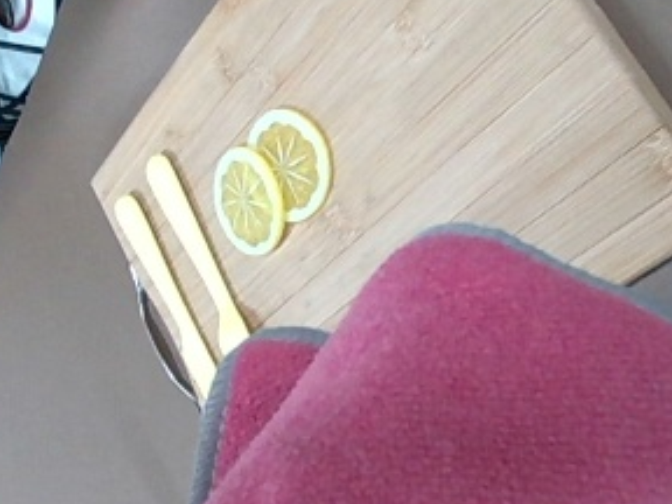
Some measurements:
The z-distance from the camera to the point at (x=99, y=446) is 667 millimeters.
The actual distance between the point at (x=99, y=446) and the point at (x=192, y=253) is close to 227 millimeters.
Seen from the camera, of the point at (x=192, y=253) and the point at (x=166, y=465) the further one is the point at (x=166, y=465).
